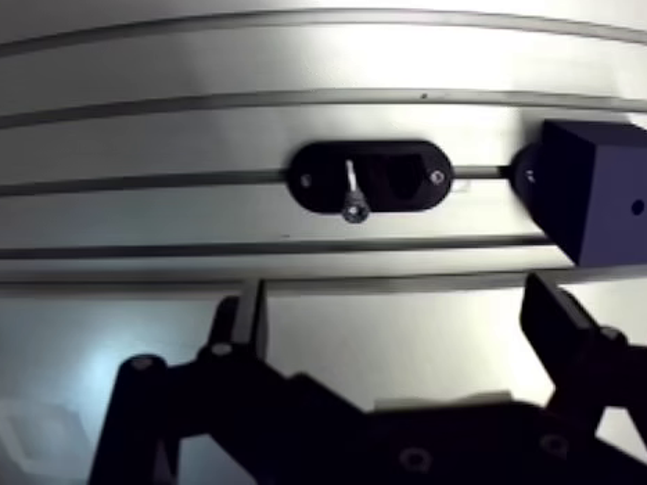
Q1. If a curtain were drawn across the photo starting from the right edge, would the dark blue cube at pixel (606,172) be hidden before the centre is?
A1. yes

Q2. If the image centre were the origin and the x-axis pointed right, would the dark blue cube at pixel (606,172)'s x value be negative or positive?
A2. positive

